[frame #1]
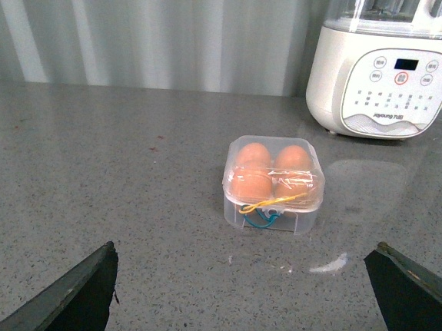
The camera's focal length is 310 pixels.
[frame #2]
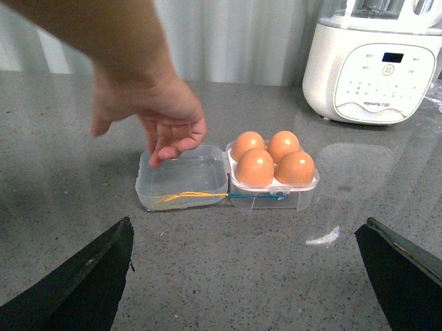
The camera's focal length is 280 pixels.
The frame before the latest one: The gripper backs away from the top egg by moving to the left.
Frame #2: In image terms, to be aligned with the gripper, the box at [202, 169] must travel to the right.
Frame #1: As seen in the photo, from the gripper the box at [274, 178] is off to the right.
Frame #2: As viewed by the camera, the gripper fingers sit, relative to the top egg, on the left.
